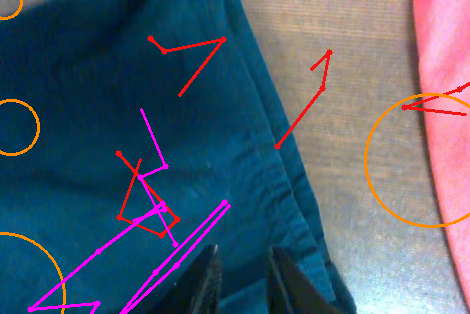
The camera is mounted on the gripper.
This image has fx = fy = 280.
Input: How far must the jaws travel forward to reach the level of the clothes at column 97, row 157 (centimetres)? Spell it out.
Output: thirteen centimetres
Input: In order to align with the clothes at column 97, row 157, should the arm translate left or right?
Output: left
